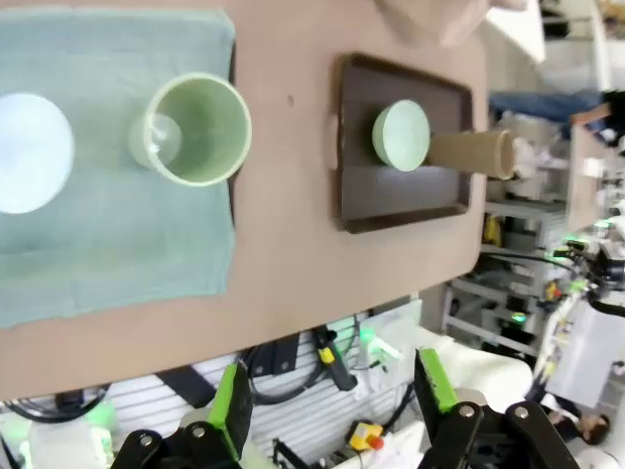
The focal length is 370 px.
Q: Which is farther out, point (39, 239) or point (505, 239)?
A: point (505, 239)
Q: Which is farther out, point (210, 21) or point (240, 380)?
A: point (210, 21)
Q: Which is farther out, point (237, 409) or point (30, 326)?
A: point (30, 326)
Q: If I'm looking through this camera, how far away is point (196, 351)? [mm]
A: ~502 mm
